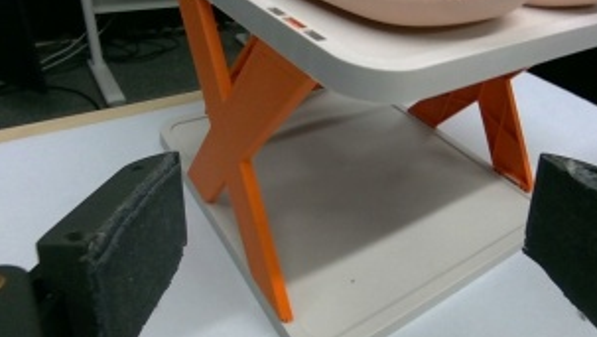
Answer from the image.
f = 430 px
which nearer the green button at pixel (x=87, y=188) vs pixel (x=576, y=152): No green button in view.
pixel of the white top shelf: (x=414, y=69)
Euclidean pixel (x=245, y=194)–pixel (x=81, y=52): 2069 mm.
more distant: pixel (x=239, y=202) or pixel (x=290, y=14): Pixel (x=239, y=202).
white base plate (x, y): (x=375, y=235)
